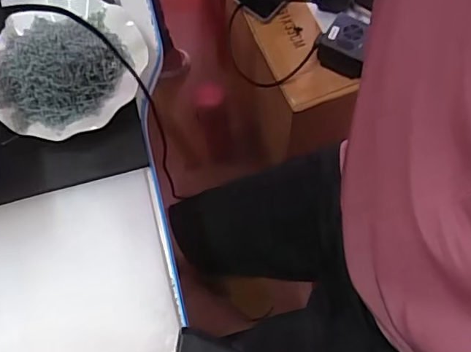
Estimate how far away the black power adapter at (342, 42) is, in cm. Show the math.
Edge pixels: (344, 13), (344, 76)
Physical size ≈ 10.2 cm
Apparent size = 76 − 13 = 63 px
Focal length ≈ 490 px
Distance from the camera = focal length × physical size / apparent size = 490 × 10.2 / 63 = 79.3 cm
